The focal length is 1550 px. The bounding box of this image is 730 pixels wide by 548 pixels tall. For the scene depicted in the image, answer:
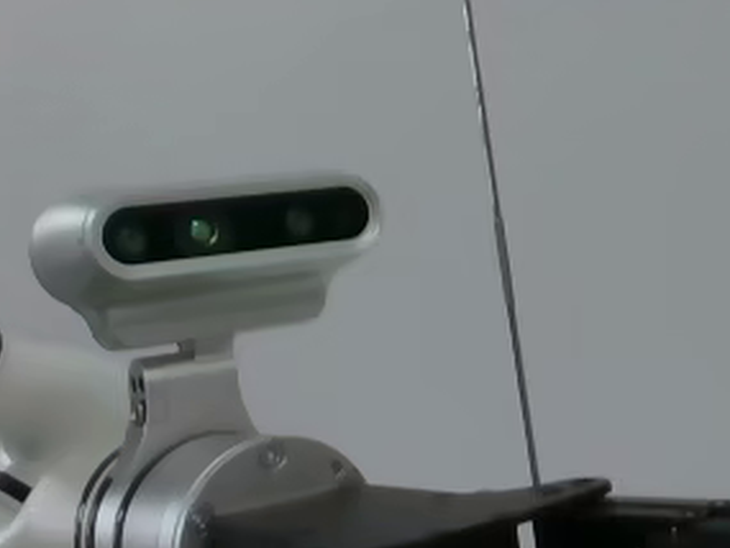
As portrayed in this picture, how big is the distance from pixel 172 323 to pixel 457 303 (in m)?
0.42

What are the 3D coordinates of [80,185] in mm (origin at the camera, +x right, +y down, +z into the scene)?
(-143, -45, 803)

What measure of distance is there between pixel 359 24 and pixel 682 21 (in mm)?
171

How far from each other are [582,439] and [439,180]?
0.16 meters

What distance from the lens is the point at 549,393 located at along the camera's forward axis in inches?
32.07

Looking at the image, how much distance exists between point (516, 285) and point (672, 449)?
4.73 inches

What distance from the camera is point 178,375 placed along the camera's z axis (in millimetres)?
412

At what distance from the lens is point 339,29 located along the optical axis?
31.62 inches

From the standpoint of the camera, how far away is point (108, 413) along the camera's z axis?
475 mm

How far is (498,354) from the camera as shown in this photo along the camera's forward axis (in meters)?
0.81

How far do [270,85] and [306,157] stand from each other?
0.136 ft

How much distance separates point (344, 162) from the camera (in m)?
0.81

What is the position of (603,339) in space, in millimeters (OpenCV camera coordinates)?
(125, 35, 814)

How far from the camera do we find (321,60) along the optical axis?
80.4cm

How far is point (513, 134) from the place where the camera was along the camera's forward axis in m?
0.81

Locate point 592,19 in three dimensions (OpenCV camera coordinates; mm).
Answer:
(120, -135, 805)

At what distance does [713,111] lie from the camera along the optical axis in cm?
80.9

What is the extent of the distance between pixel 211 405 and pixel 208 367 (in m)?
0.01
